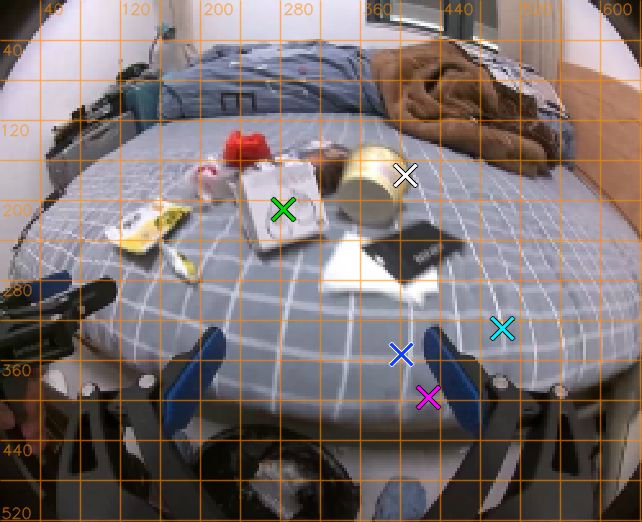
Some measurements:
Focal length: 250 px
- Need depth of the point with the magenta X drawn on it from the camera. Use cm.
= 16.5
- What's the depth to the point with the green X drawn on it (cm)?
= 21.5
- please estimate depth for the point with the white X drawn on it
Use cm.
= 26.2
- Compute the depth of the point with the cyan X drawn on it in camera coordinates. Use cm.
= 17.9
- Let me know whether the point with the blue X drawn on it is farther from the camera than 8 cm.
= yes
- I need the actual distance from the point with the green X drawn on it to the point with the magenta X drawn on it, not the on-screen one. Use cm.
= 20.3
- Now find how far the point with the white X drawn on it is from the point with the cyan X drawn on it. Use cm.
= 19.4
